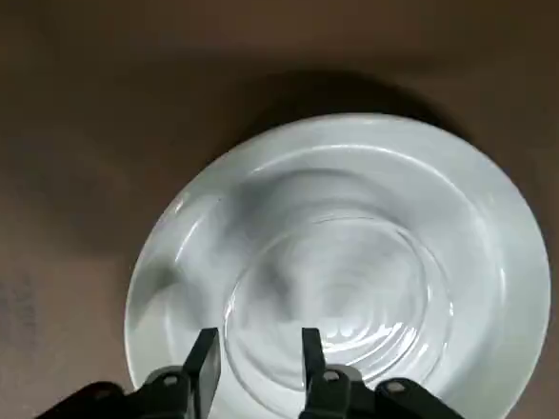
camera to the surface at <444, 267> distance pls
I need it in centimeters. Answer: Estimated at 17.1 cm.
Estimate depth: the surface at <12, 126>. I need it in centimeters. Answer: I'd say 14.3 cm.
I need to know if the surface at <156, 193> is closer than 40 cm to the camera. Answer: Yes
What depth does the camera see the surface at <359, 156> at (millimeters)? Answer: Approximately 151 mm.
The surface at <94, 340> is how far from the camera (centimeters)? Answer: 16.6 cm.
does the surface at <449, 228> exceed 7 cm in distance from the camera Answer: Yes
